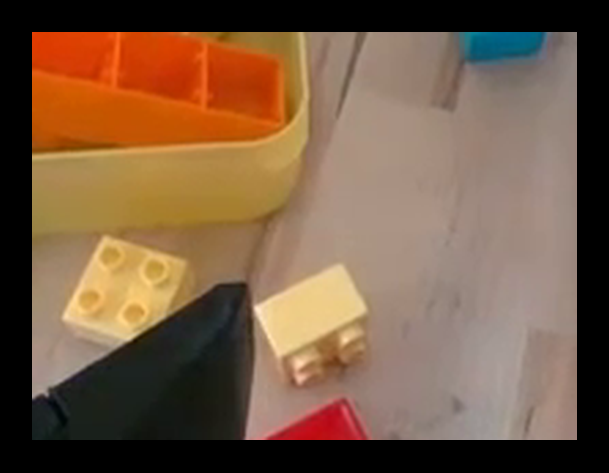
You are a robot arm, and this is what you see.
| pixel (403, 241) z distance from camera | 327mm |
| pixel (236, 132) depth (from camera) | 321mm |
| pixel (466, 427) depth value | 299mm |
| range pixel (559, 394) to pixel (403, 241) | 77mm |
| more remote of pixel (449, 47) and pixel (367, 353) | pixel (449, 47) |
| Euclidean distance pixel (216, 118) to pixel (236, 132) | 9mm |
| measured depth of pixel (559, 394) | 301mm |
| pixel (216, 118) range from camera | 316mm |
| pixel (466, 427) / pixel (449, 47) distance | 155mm |
